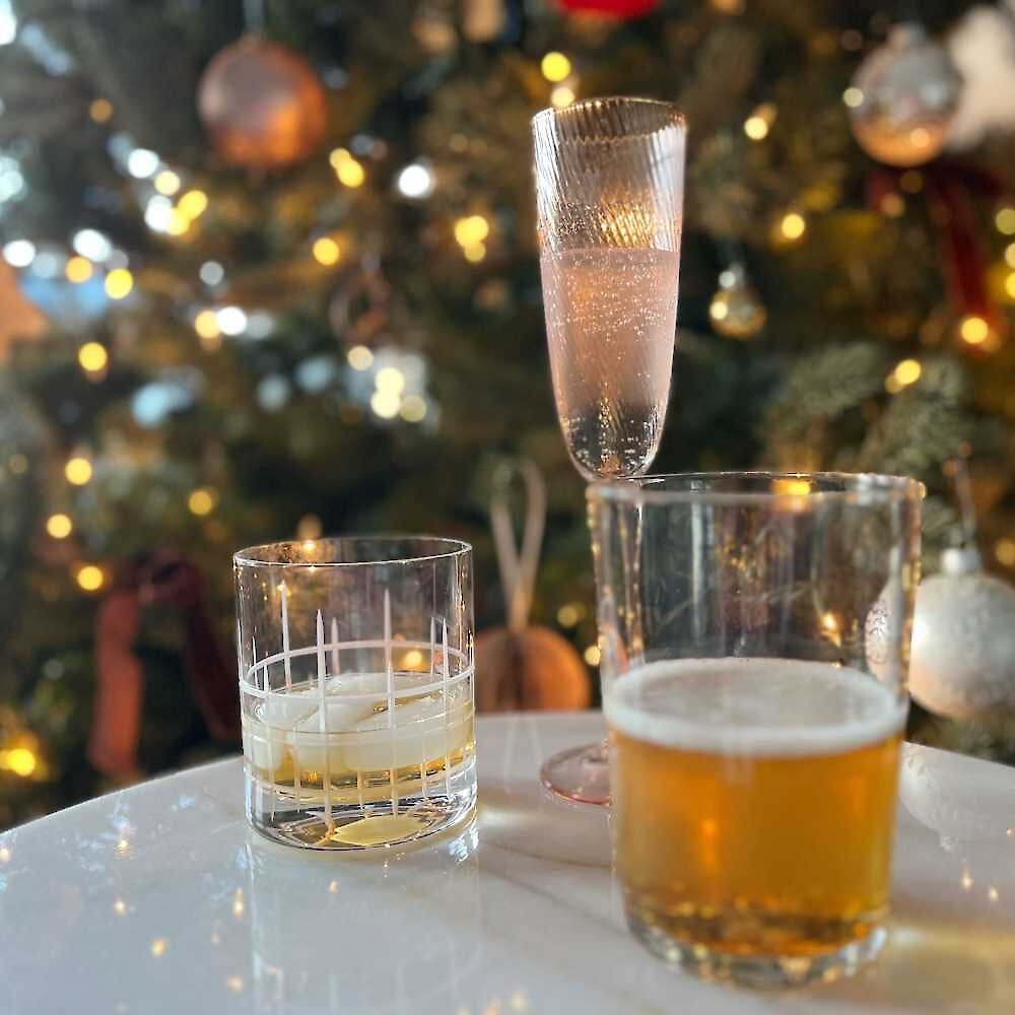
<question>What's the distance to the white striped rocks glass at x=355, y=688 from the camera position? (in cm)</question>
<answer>51.6 cm, roughly.</answer>
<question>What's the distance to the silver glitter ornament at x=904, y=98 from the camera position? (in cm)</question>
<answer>76.3 cm, roughly.</answer>
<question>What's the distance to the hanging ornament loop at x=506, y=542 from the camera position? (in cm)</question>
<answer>84.5 cm, roughly.</answer>
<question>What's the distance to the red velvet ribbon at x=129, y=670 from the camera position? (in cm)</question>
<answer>84.3 cm, roughly.</answer>
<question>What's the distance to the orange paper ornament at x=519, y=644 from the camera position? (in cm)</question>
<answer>78.6 cm, roughly.</answer>
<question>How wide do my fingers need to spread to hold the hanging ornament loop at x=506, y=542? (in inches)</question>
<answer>I'd put it at 1.0 in.</answer>
